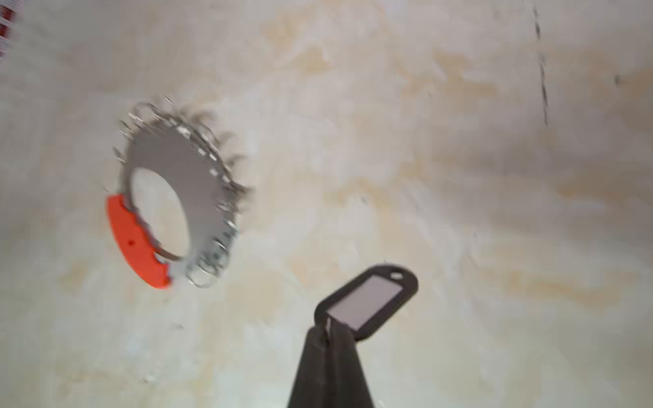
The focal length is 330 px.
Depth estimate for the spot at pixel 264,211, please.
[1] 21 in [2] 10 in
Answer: [2] 10 in
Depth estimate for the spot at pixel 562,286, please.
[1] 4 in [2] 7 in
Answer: [2] 7 in
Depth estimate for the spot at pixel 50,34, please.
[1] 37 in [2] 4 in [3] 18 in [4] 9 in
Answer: [3] 18 in
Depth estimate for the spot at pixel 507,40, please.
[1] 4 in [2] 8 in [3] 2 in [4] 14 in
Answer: [2] 8 in
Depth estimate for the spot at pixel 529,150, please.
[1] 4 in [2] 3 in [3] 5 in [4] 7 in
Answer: [4] 7 in
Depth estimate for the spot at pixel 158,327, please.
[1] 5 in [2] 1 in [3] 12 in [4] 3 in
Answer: [3] 12 in
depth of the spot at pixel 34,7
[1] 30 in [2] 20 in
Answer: [2] 20 in
